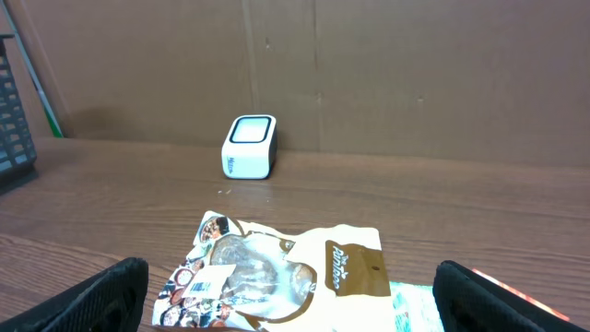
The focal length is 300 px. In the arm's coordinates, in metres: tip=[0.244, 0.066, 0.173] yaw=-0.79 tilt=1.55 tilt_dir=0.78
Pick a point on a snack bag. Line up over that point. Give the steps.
Snack bag: pixel (261, 279)
Spot straight below the gripper: below the image
Error right in the image ≈ -0.044 m
Error up in the image ≈ 0.153 m
Image right, in the arm's axes = (cos(yaw), sin(yaw)) = (cos(-0.79), sin(-0.79)) = (0.704, -0.710)
Image up, in the arm's axes = (-sin(yaw), cos(yaw)) = (0.710, 0.704)
Move = error right × image right + error up × image up = -0.044 × (0.704, -0.710) + 0.153 × (0.710, 0.704) = (0.078, 0.139) m
New position = tip + move = (0.244, 0.066) + (0.078, 0.139) = (0.322, 0.205) m
Distance to move = √(0.078² + 0.139²) = 0.159 m
Lined up before the move (within 0.02 m)? 0.159 ≥ 0.02, so no
